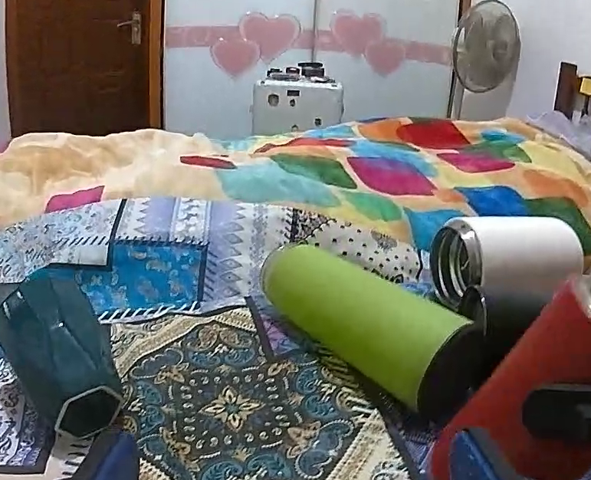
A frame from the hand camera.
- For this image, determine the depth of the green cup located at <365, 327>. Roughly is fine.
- 1ft
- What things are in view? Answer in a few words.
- Cylindrical containers, dark teal faceted object, patterned bedding, fan, door, heart-decorated wardrobe
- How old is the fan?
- The photo doesn't show how old the fan is.
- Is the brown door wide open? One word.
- No
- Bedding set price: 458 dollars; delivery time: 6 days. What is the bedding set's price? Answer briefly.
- 458 dollars
